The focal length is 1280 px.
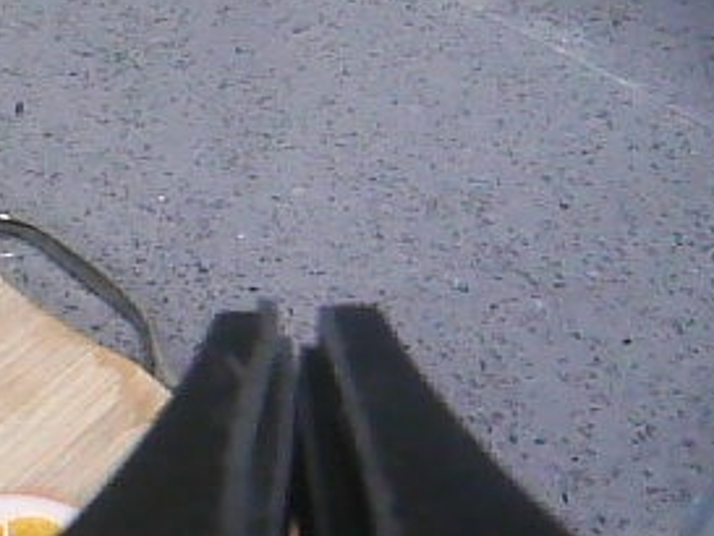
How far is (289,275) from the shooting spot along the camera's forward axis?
1.286ft

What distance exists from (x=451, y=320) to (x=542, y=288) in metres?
0.032

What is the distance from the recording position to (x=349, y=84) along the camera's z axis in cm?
44.9

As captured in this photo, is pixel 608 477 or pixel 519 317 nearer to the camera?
pixel 608 477

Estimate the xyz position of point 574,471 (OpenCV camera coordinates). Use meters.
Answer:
(0.058, 0.054, 0.359)

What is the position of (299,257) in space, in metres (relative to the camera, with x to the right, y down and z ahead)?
(-0.018, -0.003, 0.397)

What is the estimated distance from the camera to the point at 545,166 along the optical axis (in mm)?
433

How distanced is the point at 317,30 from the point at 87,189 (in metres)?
0.113

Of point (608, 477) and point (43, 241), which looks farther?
point (43, 241)

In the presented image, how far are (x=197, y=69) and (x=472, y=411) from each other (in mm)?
161

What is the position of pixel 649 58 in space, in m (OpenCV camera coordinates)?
(0.108, -0.077, 0.474)

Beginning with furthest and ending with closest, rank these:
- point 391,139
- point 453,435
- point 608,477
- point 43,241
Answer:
point 391,139, point 43,241, point 608,477, point 453,435

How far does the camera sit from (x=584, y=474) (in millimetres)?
360

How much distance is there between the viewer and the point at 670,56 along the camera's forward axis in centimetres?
47.7

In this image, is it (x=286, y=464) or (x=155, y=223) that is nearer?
(x=286, y=464)

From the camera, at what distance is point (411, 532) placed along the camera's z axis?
8.3 centimetres

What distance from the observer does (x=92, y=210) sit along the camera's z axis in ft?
1.314

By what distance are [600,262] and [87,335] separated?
0.159 m

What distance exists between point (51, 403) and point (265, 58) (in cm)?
16.7

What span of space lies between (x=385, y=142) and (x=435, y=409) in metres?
0.335

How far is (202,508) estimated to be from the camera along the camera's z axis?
0.085m

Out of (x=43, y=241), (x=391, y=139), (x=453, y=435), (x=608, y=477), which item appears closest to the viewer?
(x=453, y=435)

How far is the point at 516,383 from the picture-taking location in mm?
376
